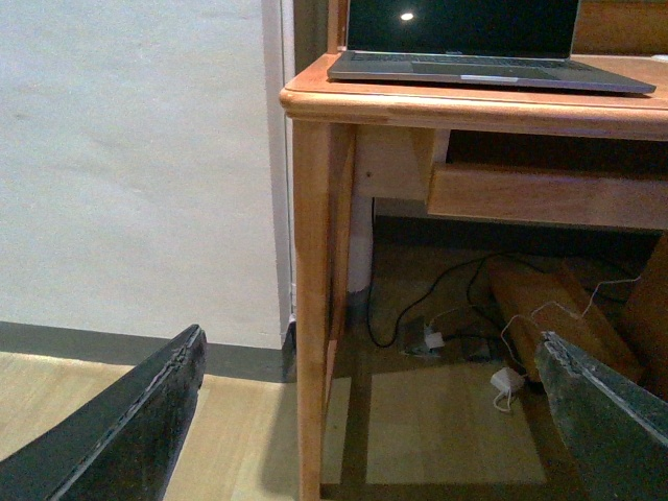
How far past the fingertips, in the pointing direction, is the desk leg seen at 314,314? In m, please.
0.329 metres
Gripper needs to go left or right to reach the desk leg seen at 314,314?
left
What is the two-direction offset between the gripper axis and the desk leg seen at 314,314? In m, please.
0.032 metres left; 0.248 metres down
